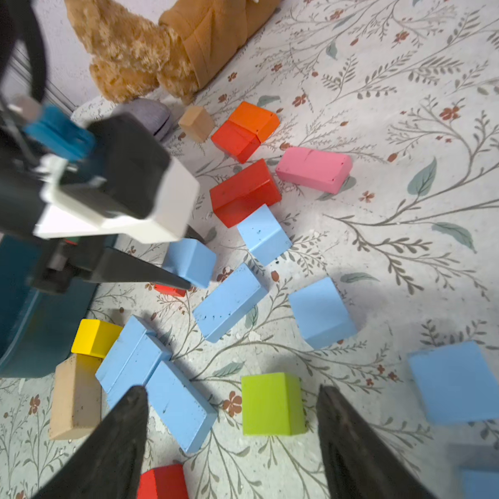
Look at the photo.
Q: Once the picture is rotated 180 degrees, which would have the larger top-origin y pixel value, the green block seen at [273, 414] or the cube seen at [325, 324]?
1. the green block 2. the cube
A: 2.
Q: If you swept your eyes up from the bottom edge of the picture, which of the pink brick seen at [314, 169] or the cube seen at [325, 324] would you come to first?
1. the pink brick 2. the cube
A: 2.
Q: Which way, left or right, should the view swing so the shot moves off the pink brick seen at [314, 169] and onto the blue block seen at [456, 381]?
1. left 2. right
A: 2.
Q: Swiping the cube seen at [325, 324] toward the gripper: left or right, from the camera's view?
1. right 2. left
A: 2.
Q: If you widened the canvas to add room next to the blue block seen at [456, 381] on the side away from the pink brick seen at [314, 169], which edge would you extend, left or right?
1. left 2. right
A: 2.
